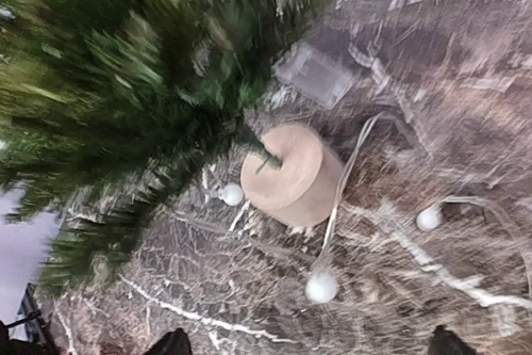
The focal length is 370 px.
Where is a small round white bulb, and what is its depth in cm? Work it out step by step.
Location: (321, 287)
Opposite edges: (321, 271), (321, 303)
Apparent size = 303 - 271 = 32 px
Real size ≈ 2.6 cm
Distance = focal length · real size / apparent size = 370 · 2.6 / 32 = 30.1 cm
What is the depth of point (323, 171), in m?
0.28
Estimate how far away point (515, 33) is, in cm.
29.0
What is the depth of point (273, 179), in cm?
29.0
